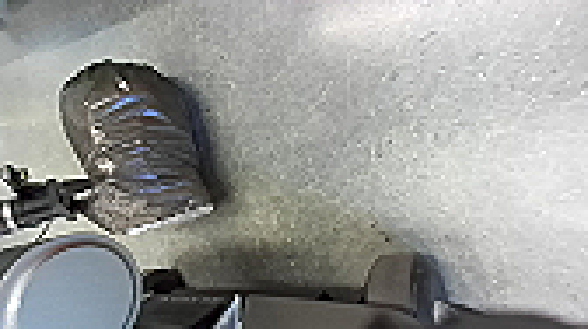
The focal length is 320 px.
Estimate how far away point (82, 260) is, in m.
0.322
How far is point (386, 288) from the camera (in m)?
0.356
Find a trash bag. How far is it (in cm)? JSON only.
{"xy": [127, 113], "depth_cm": 51.7}
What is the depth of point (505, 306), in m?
0.400
